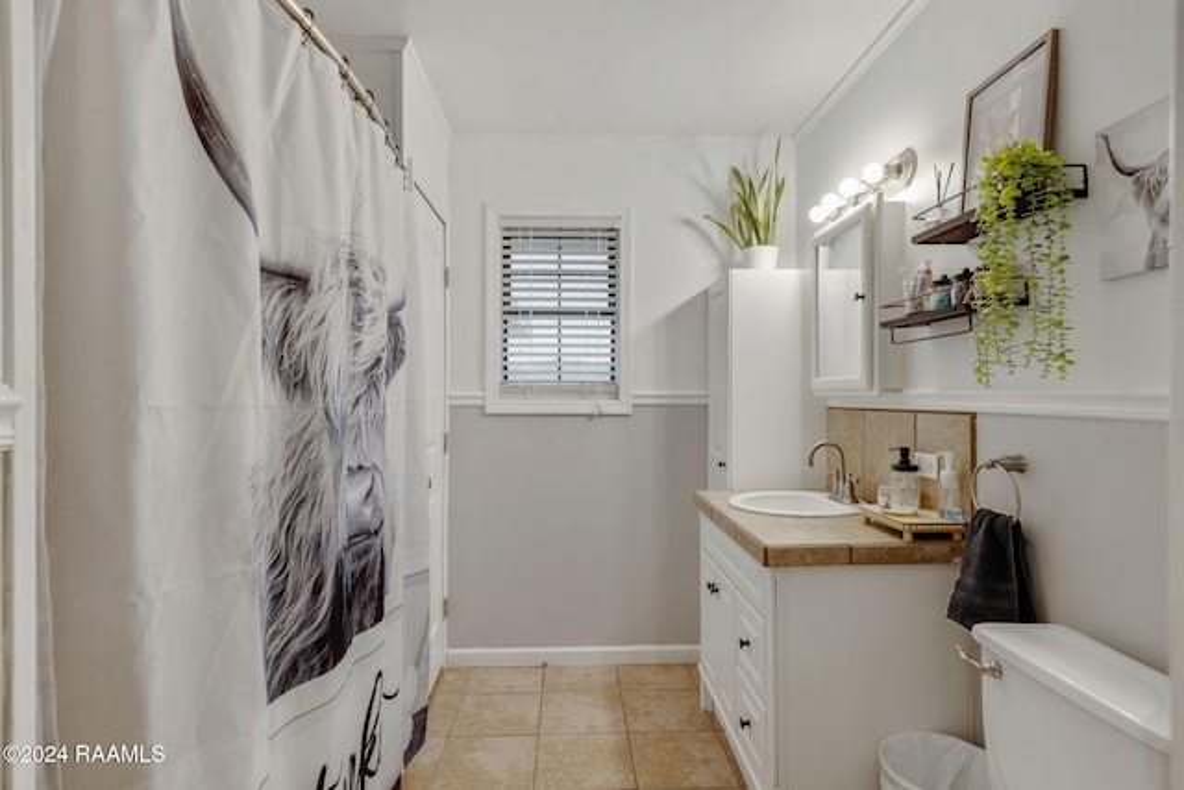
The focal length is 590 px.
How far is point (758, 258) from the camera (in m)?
2.580
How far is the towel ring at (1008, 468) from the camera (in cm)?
140.7
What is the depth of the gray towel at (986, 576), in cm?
135.8
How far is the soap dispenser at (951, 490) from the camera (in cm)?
161.7
